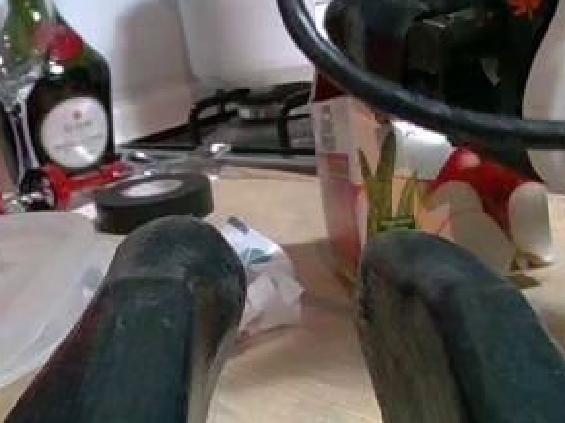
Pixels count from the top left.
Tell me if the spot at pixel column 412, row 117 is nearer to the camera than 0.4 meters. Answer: Yes
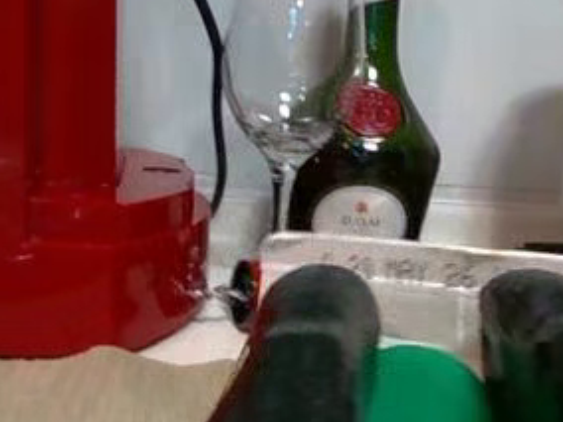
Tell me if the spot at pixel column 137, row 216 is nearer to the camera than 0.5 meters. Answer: Yes
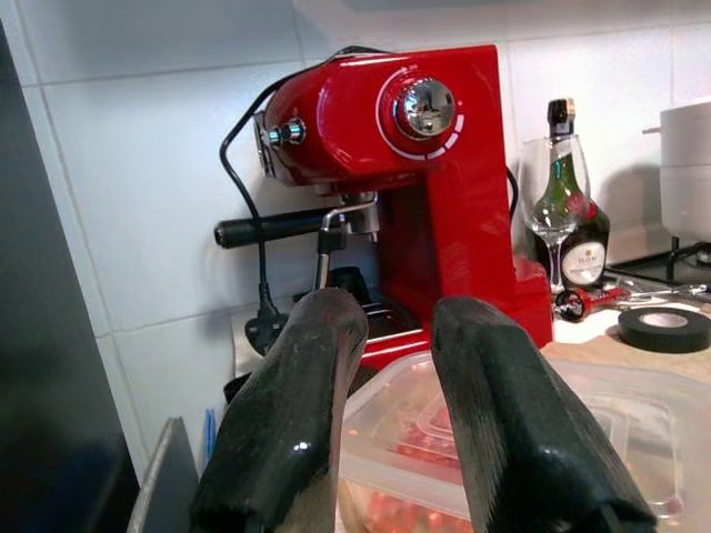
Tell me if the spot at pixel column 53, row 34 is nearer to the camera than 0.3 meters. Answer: No
